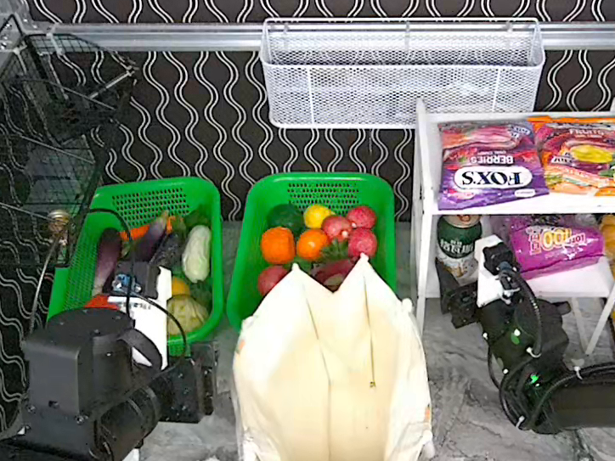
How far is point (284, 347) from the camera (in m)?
0.809
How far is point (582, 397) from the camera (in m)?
0.710
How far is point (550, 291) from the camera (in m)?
0.924
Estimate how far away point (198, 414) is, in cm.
56.7
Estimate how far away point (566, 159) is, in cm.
79.4
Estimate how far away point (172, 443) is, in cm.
95.2
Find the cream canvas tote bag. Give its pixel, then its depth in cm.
(330, 393), 98.9 cm
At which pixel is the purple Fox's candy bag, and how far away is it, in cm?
(477, 162), 79.5 cm
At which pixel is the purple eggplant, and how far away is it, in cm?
(111, 244), 116.3 cm
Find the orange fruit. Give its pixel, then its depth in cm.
(279, 245), 112.8 cm
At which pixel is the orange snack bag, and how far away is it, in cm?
(594, 157), 80.0 cm
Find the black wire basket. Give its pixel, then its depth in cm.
(16, 178), 95.3 cm
